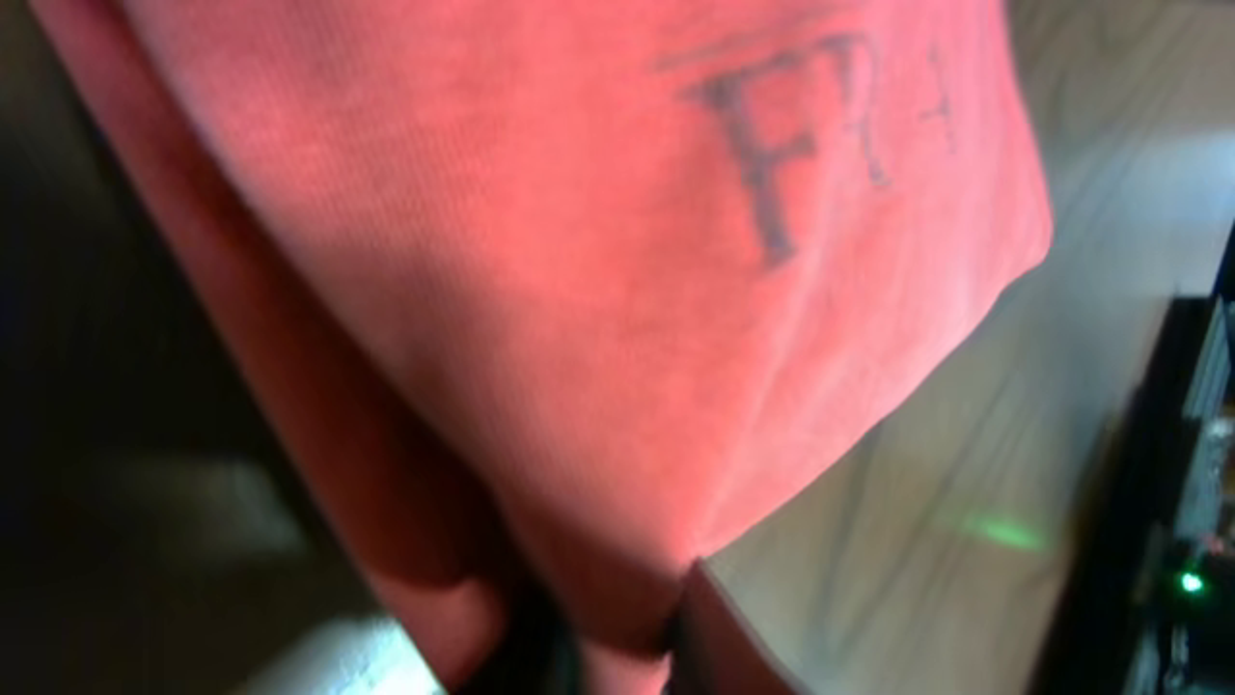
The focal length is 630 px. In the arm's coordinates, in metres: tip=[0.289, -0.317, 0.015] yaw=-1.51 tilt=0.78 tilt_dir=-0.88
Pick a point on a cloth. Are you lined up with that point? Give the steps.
Cloth: at (593, 242)
Where the gripper would land if lowered vertically: (615, 570)
Offset right in the picture ≈ 0.009 m (as if seen from straight overhead; perspective puts the point's pixel left of the landing spot)
Offset up in the picture ≈ 0.053 m
Picture right, in the arm's axes = (cos(yaw), sin(yaw)) = (cos(-1.51), sin(-1.51)) = (0.061, -0.998)
Picture up, in the arm's axes = (-sin(yaw), cos(yaw)) = (0.998, 0.061)
Move = offset right × picture right + offset up × picture up = 0.009 × (0.061, -0.998) + 0.053 × (0.998, 0.061) = (0.053, -0.006) m
Goal = tip + move = (0.289, -0.317) + (0.053, -0.006) = (0.342, -0.323) m
Length of the move = √(0.053² + (-0.006)²) = 0.053 m
Lined up (within 0.02 m)? 0.053 ≥ 0.02, so no
